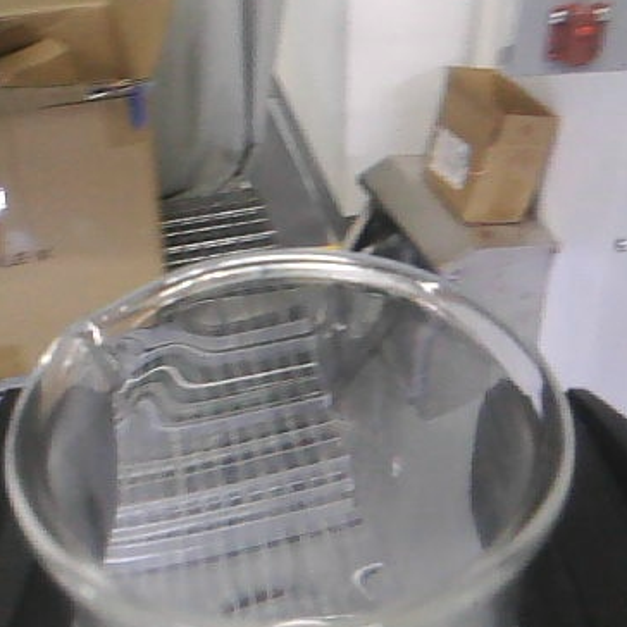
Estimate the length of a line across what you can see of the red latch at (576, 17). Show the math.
Real size ≈ 3.5 cm
Edges: (552, 11), (605, 26)
Size in the image = √((605 - 552)² + (26 - 11)²) = 55 px
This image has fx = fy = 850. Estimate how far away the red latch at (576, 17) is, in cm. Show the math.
Distance = focal length · real size / size in the image = 850 · 3.5 / 55 = 54.1 cm
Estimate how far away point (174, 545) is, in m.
0.17
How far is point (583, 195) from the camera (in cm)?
130.6
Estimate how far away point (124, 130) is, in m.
1.20
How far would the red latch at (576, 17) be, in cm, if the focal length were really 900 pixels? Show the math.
Distance = focal length · real size / size in the image = 900 · 3.5 / 55 = 57.3 cm
